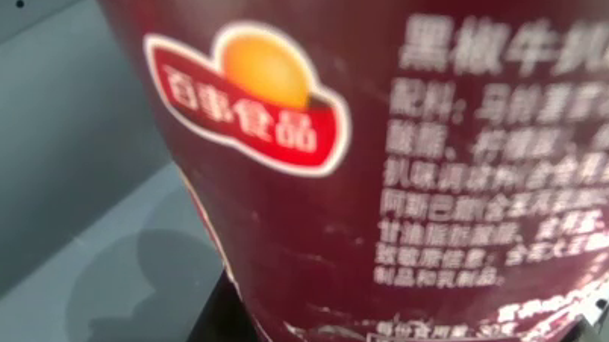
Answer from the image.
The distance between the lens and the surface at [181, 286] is 23.6 cm.
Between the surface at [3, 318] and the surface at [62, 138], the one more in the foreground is the surface at [3, 318].
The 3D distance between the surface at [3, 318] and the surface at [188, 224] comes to 9.1 cm.
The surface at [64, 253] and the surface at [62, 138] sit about 7.4 cm from each other.
